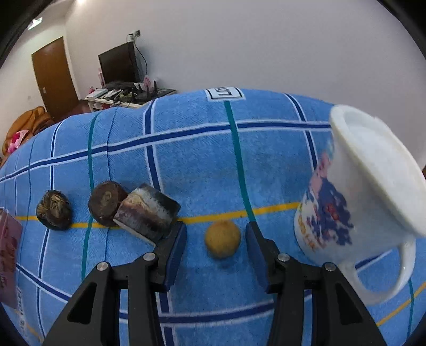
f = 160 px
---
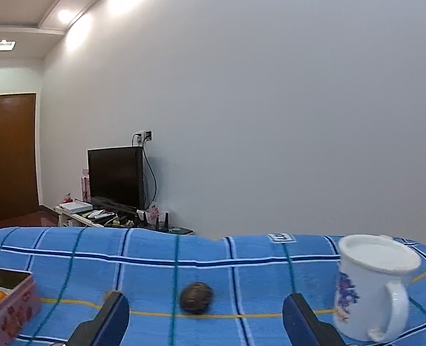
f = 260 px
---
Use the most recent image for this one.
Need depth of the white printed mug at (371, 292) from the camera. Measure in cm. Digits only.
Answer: 20.3
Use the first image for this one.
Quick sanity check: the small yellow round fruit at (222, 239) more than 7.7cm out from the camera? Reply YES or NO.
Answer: YES.
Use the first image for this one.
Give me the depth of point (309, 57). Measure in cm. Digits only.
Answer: 56.8
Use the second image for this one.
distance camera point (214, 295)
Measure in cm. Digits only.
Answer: 30.0
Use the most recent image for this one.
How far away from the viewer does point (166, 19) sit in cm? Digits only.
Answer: 173.1
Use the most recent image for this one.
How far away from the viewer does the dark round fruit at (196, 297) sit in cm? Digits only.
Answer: 27.3
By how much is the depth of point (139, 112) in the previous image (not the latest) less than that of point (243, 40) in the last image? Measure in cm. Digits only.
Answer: 122.6
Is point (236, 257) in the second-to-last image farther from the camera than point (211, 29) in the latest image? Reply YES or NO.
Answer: NO.
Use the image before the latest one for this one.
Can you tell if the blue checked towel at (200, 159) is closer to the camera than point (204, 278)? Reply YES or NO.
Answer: NO.
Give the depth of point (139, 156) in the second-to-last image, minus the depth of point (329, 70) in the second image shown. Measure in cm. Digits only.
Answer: -95.7
